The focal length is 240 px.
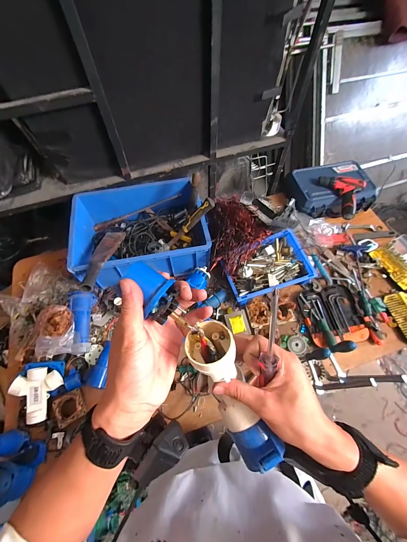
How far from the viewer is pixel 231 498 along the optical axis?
1.166ft

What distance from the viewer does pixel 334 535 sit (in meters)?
0.288

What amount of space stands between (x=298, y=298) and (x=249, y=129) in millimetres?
745

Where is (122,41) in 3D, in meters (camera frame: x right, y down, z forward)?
(-0.219, -0.623, 0.654)

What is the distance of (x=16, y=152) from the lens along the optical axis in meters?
0.877

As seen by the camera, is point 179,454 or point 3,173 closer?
point 179,454

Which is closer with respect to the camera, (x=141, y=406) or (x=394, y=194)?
(x=141, y=406)

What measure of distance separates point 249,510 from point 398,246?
3.886ft

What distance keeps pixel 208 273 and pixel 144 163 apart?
53.1 centimetres

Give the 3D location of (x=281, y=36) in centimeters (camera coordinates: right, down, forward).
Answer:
(25.5, -76.2, 78.3)

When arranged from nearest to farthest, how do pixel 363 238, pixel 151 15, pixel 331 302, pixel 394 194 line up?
pixel 151 15
pixel 331 302
pixel 363 238
pixel 394 194

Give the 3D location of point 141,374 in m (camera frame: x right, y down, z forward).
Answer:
(-0.055, 0.092, 0.213)

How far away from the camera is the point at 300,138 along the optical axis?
1802 millimetres

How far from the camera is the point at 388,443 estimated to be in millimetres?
1360

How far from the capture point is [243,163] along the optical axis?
149.9cm

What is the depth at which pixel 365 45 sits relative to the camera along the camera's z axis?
1.549 meters

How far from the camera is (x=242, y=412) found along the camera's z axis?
265 mm

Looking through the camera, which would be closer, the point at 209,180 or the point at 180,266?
the point at 180,266

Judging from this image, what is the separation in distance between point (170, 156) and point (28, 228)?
1317mm

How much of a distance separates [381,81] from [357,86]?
208 millimetres

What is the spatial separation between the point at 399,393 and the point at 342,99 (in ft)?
6.465

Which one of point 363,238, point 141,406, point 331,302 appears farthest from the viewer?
point 363,238

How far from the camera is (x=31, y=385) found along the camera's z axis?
0.700m
